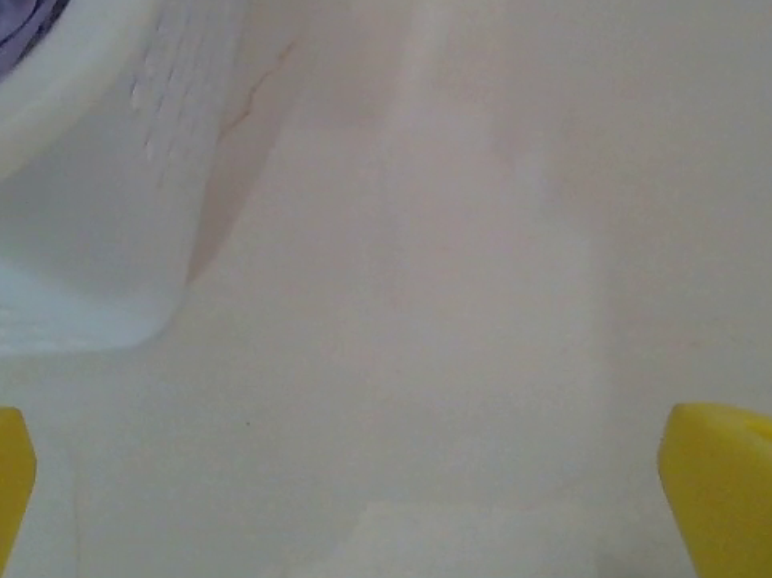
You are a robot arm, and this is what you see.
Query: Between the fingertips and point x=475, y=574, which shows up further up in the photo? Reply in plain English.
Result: The fingertips are further up in the photo.
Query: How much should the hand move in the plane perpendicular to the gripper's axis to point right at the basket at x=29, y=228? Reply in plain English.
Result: Move the gripper 50 mm to the left and 25 mm up.
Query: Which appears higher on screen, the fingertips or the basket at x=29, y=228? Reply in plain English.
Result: In the image, the basket at x=29, y=228 appears higher than the fingertips.
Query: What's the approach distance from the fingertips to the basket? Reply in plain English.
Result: Close to 19 mm.
